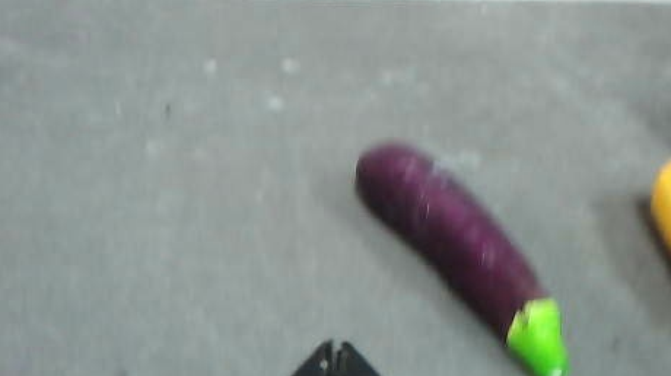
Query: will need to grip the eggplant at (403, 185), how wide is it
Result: roughly 37 mm
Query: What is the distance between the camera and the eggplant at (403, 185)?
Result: That's 348 mm.
